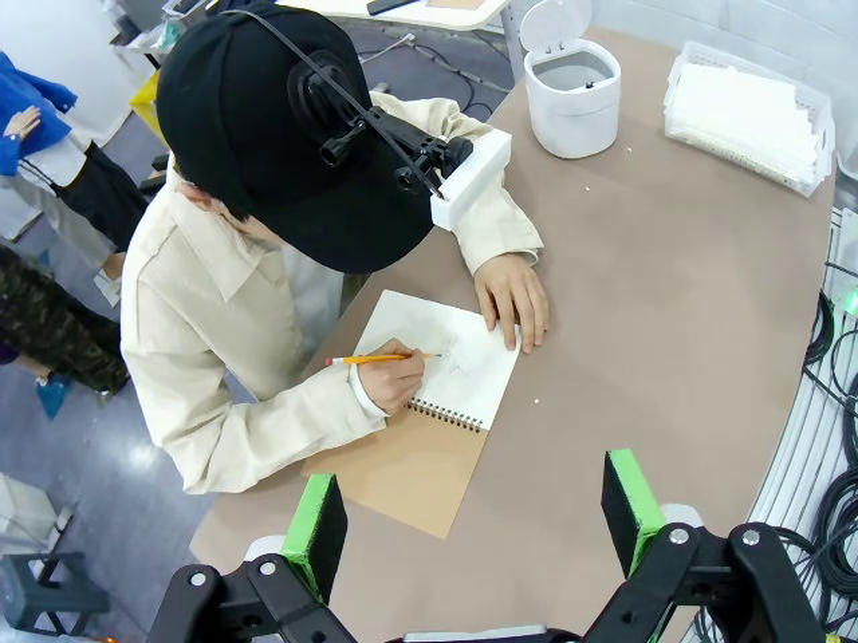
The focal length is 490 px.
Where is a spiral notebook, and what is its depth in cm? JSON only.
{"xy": [443, 402], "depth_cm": 59.6}
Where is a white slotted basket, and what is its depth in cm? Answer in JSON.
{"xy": [818, 141], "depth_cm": 57.2}
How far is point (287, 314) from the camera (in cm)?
64.6
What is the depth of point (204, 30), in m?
0.272
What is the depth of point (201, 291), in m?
0.523
